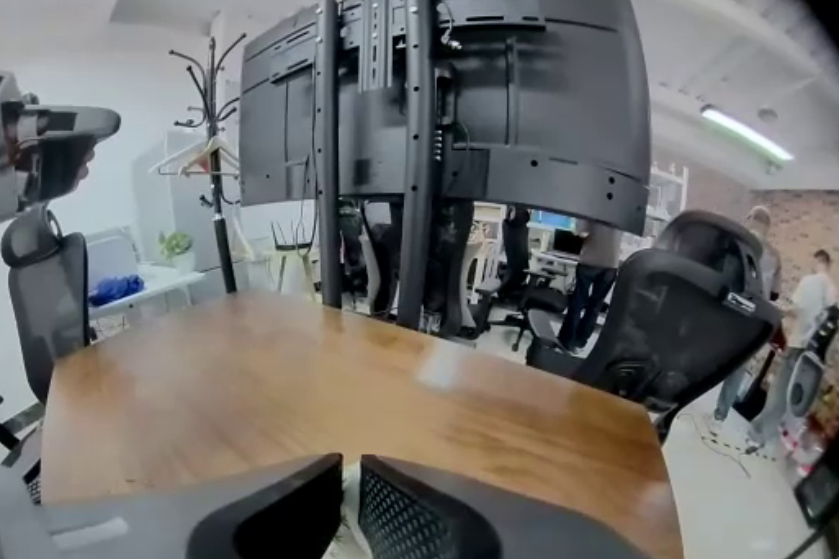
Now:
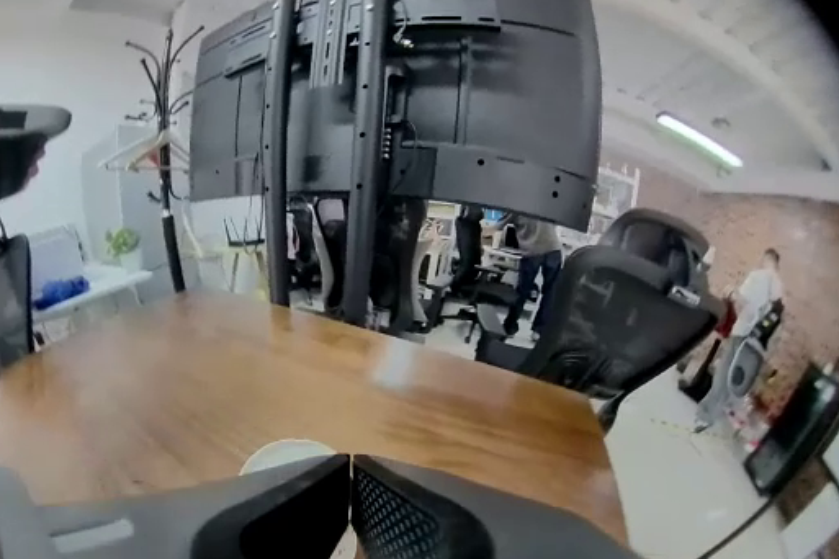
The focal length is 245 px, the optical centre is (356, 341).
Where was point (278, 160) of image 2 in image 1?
[331, 164]
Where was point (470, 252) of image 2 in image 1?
[517, 256]
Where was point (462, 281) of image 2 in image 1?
[510, 286]
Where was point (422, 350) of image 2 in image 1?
[475, 355]
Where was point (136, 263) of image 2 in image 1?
[189, 265]
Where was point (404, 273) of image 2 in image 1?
[453, 277]
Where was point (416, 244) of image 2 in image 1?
[465, 247]
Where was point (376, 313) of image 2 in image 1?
[427, 316]
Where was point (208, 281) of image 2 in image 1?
[256, 284]
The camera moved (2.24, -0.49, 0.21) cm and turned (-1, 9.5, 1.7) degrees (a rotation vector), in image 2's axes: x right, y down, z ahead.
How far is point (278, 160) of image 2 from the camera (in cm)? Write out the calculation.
In image 1: (331, 164)
Lens distortion: too large to triangulate
Estimated depth ≈ 42.9 cm
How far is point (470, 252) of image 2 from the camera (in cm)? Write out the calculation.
In image 1: (517, 256)
Lens distortion: too large to triangulate
Estimated depth ≈ 197.8 cm
